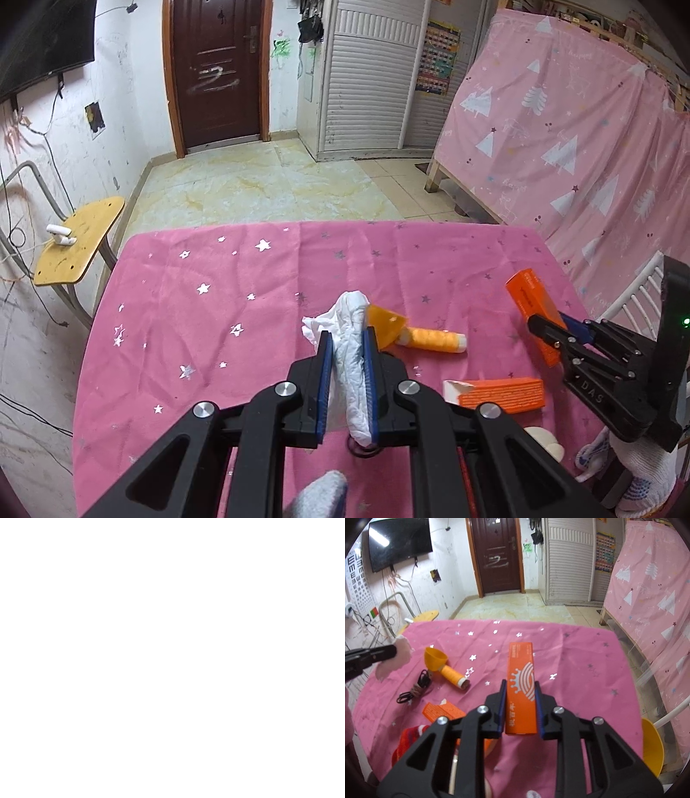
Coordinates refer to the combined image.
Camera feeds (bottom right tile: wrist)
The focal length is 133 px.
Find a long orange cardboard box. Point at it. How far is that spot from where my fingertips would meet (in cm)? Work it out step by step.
Where the fingertips would meet: at (520, 690), depth: about 12.9 cm
Long orange cardboard box: at (522, 688), depth: about 10.5 cm
Forward = object depth - fingertip depth = 10.5 - 12.9 = -2.4 cm
Right of the fingertips: about 0.1 cm
Down from the fingertips: about -0.8 cm
Straight-line distance = sqrt(forward^2 + right^2 + down^2) = sqrt((-2.4)^2 + 0.1^2 + (-0.8)^2) = 2.5 cm
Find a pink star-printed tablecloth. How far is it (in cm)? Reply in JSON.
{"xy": [582, 669], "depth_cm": 17.1}
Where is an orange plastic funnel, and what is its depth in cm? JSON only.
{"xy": [435, 658], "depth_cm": 16.9}
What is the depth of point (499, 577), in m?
2.168
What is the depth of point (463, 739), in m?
0.052
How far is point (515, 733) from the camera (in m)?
0.084
